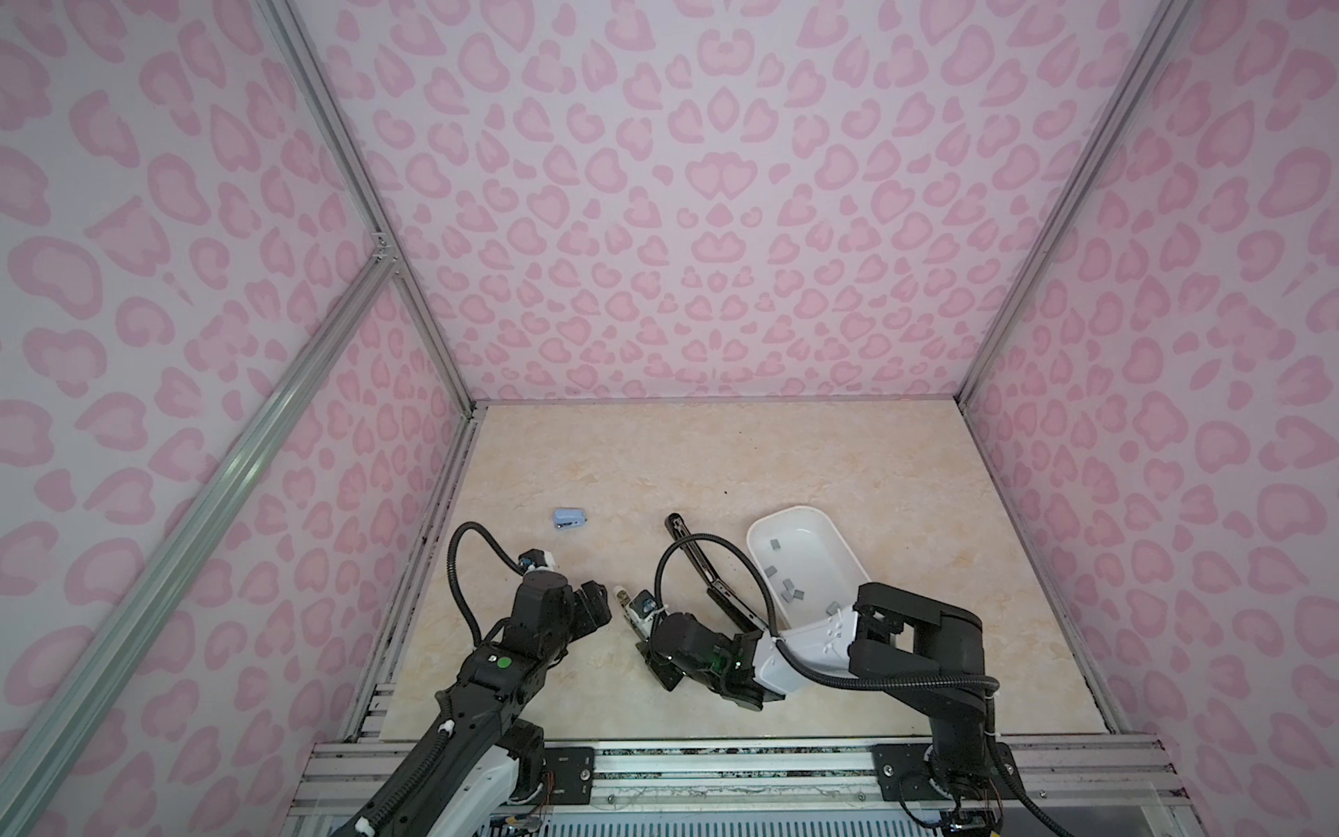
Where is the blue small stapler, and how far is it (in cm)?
(564, 519), 100.4 cm
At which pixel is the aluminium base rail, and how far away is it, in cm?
(629, 774), 75.9 cm
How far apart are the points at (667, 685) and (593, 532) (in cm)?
34.4
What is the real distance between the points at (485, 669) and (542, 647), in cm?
8.0
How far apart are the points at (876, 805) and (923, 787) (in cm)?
7.2
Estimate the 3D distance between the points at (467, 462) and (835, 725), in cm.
88.0
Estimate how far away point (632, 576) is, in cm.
96.9
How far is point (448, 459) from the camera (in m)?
1.196
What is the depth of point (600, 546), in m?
0.997
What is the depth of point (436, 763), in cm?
49.2
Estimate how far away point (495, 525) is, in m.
1.031
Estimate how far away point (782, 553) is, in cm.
98.0
